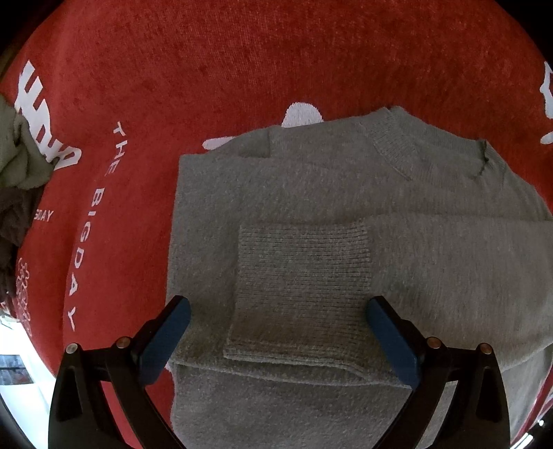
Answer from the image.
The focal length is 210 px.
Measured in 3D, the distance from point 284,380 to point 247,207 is 11.9 cm.
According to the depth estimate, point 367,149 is 15.4 cm from the camera.
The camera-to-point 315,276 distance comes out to 13.1 cm.
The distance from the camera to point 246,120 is 17.8 cm.
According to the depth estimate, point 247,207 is 14.7 cm from the camera.
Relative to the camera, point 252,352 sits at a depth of 11.1 cm.
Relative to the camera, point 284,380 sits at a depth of 10.8 cm.
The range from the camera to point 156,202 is 17.6 cm.
